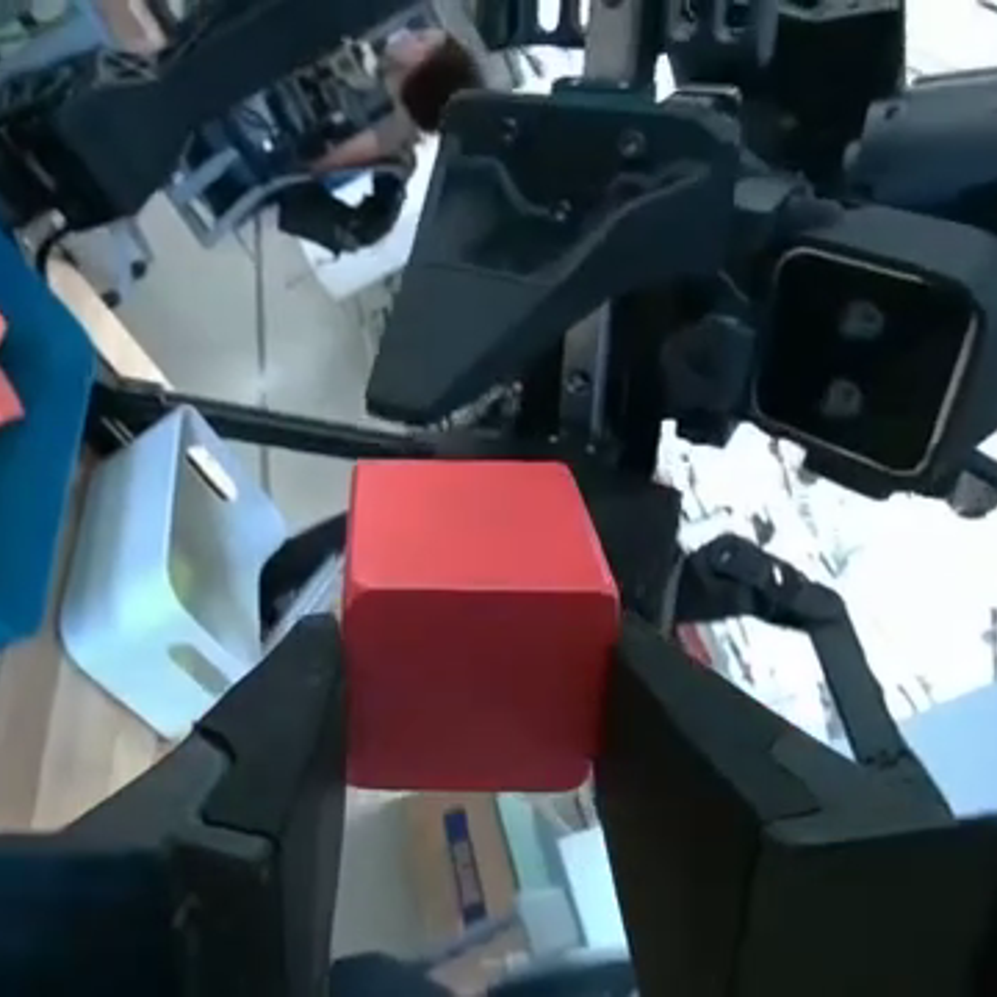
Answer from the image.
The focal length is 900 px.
The span of the red block at (480,596) from edge to edge is 1.1 inches.
The estimated depth of the red block at (480,596) from the camera is 3.6 inches.
